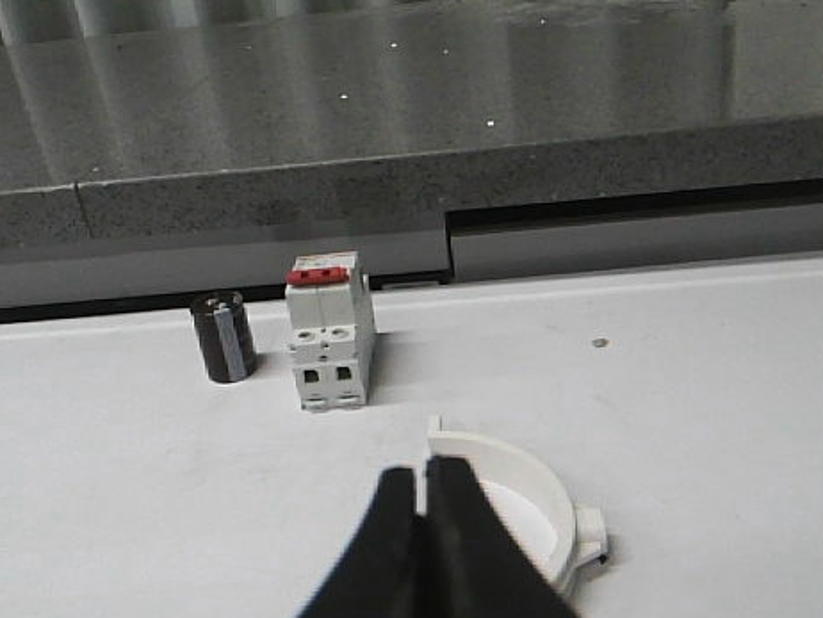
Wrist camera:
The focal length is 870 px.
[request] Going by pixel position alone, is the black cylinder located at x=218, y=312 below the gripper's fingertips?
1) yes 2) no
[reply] 2) no
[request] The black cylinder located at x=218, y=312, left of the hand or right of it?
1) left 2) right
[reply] 1) left
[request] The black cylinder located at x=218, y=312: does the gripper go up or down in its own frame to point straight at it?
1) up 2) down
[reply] 2) down
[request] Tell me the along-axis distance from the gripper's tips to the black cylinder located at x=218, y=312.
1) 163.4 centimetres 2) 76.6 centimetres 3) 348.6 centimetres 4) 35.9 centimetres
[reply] 4) 35.9 centimetres
